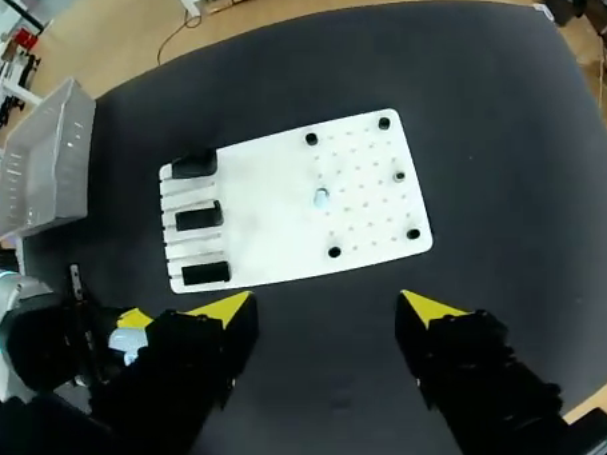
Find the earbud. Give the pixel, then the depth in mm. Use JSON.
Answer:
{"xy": [322, 198], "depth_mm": 273}

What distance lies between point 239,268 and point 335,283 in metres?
0.103

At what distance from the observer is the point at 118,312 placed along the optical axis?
17.6 cm

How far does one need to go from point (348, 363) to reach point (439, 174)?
226 millimetres

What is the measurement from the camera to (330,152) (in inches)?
11.32

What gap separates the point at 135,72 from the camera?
133.1 centimetres

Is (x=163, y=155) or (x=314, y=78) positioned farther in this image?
(x=163, y=155)

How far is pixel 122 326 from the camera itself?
156 millimetres

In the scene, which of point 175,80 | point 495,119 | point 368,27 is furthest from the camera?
point 175,80

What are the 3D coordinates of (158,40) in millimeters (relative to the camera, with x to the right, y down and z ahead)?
(-968, -1125, 1319)

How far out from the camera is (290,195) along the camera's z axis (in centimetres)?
29.2

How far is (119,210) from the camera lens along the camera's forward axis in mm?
344

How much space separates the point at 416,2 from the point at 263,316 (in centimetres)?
46.8

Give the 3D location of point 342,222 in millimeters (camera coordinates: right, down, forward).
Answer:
(39, -5, 281)

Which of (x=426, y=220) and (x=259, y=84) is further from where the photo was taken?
(x=259, y=84)

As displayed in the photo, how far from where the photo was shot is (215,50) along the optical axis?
0.335 meters

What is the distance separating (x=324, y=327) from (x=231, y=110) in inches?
10.79

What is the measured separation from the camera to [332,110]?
0.296 m
